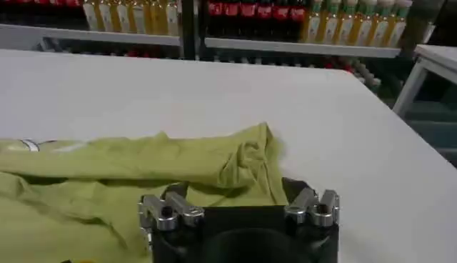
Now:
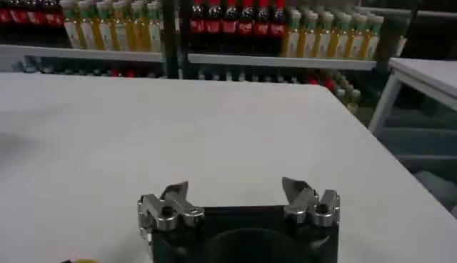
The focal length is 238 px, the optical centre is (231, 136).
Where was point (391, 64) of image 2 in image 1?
[418, 51]
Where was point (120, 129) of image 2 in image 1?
[144, 107]
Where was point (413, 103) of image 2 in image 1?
[434, 95]
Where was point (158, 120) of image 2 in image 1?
[180, 100]
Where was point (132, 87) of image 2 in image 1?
[153, 68]
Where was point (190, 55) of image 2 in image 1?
[207, 39]
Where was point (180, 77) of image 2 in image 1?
[196, 61]
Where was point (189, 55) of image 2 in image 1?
[206, 39]
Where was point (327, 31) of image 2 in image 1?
[349, 16]
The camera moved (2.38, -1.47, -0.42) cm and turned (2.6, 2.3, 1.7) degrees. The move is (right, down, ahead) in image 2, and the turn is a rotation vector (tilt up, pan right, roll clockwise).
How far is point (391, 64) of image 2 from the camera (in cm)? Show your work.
Match in image 1: (418, 51)
Lens distortion: small
Without the rotation = (418, 51) rotated by (-2.6, -2.3, -1.7) degrees = (398, 60)
Disparity in x = 398 - 391 = 7 px, too small to triangulate
Estimated depth ≈ 94.9 cm
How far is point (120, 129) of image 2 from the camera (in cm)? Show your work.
Match in image 1: (144, 107)
Lens distortion: small
Without the rotation = (144, 107) rotated by (-2.6, -2.3, -1.7) degrees = (133, 120)
Disparity in x = 133 - 120 = 13 px
Pixels from centre = 133 - 231 = -98 px
Depth = (focal length · move right - pixels from centre · move ahead) / disparity = (238 · 2.38 - (-98) · (-0.42)) / 13 = (566.44 - 41.16) / 13 = 525.28 / 13 = 40.4 cm
